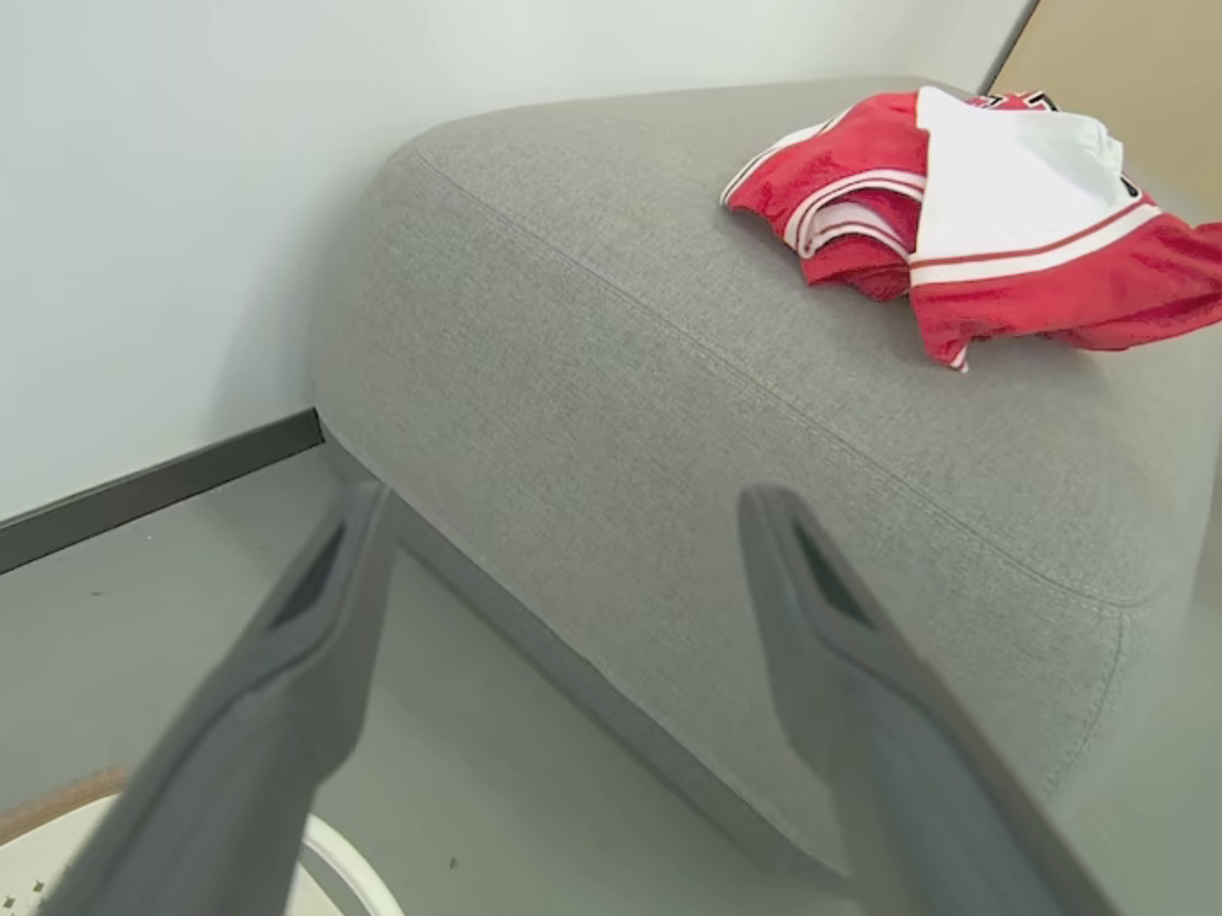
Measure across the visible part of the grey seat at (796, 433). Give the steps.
Real size ≈ 49.2 cm
Opposite edges: (421, 137), (1132, 698)
Apparent size = √((1132 - 421)² + (698 - 137)²) = 906 px
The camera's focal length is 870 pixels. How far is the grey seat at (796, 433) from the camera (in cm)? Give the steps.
Distance = focal length · real size / apparent size = 870 · 49.2 / 906 = 47.2 cm
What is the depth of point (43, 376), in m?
0.522
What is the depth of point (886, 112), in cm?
50.2
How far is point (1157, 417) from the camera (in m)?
0.493
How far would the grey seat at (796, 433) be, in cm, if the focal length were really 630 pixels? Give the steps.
Distance = focal length · real size / apparent size = 630 · 49.2 / 906 = 34.2 cm
